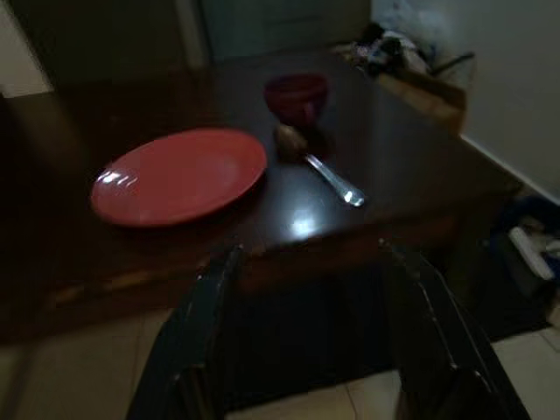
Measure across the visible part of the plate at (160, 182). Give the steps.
Actual size ≈ 21.0 cm
Opposite edges: (91, 203), (265, 153)
Size in pixels = √((265 - 91)² + (203 - 153)²) = 181 px
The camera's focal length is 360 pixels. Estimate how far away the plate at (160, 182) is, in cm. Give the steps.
Distance from the camera = focal length × actual size / size in pixels = 360 × 21.0 / 181 = 41.8 cm
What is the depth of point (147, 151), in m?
0.497
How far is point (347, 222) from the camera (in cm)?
35.1
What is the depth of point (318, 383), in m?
0.869
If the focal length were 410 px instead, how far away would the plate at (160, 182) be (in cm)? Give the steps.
Distance from the camera = focal length × actual size / size in pixels = 410 × 21.0 / 181 = 47.6 cm
